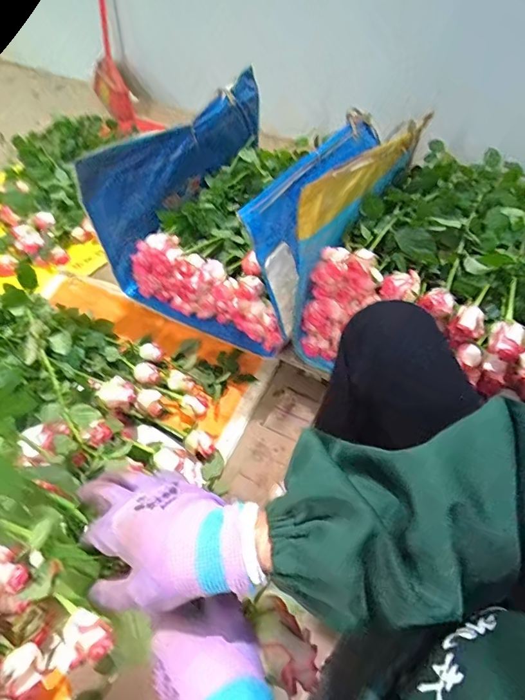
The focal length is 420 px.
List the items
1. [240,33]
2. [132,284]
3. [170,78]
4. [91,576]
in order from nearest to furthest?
1. [91,576]
2. [132,284]
3. [240,33]
4. [170,78]

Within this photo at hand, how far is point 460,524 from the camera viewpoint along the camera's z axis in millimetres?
270

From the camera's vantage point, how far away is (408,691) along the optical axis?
0.938 ft

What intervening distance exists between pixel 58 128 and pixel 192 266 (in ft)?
3.414

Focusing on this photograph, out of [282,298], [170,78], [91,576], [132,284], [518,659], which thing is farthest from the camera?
[170,78]

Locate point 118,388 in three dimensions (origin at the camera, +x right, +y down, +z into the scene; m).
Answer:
(-0.250, 0.067, 0.731)

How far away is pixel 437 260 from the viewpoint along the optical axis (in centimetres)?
71.3

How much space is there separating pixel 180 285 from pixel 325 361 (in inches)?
12.36

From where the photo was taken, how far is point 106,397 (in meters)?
0.725

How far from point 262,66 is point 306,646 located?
1694 millimetres

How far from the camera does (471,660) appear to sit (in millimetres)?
223

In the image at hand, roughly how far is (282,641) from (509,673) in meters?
0.162

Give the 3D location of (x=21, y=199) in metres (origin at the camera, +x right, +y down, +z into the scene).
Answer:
(-0.659, -0.413, 1.151)

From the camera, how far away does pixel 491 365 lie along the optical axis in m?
0.599

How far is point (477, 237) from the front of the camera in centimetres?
75.1

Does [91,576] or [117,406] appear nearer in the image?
[91,576]

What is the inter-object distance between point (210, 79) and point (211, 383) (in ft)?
4.582

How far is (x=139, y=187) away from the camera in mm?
800

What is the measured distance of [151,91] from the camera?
1649mm

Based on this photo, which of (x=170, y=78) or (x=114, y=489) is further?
(x=170, y=78)

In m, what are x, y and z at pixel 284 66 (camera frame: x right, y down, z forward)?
(0.073, -0.964, 1.431)

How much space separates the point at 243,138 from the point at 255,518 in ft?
3.082
